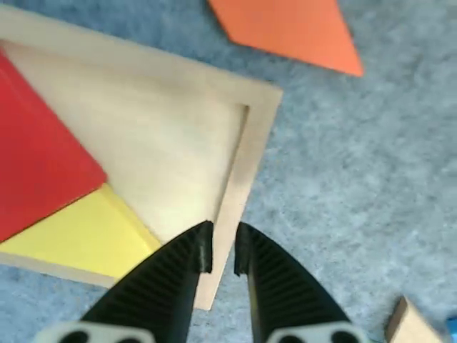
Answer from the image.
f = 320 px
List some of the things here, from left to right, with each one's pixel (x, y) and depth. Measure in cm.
wooden block: [96, 234]; 15.6 cm
wooden block: [181, 141]; 13.7 cm
orange puzzle piece: [315, 32]; 10.9 cm
wooden block: [406, 325]; 17.1 cm

